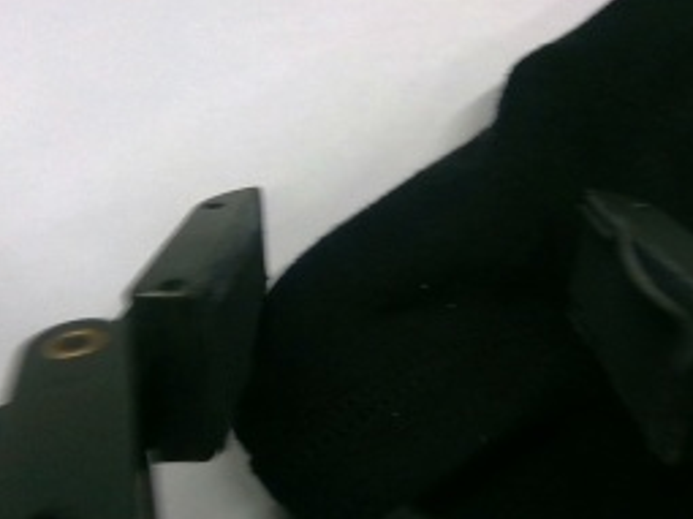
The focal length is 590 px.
Q1. How far is the spot at pixel (218, 512) from me, looking through this camera in centimetres? Answer in JSON.
A1. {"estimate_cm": 10.8}

Q2. Which one is less deep in the scene, the spot at pixel (678, 63) or the black cloth at pixel (417, 408)? Answer in JSON.
A2. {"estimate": "black cloth at pixel (417, 408)"}

Q3. Is the spot at pixel (216, 487) less than 6 cm away from where the picture was taken? Answer in JSON.
A3. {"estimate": false}

